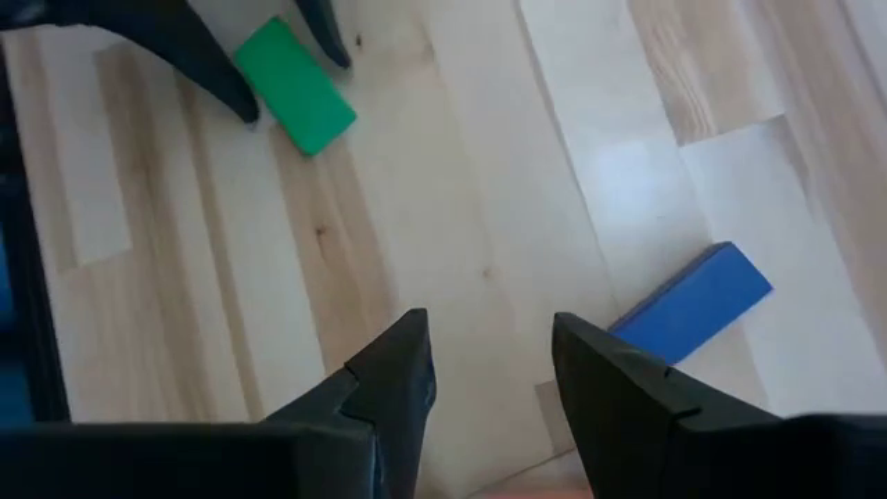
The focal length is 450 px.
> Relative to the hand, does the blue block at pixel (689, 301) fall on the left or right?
right
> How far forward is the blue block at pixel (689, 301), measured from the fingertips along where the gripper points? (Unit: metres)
0.057 m
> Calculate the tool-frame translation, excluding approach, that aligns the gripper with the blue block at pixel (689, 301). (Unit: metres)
0.080 m right / 0.022 m down
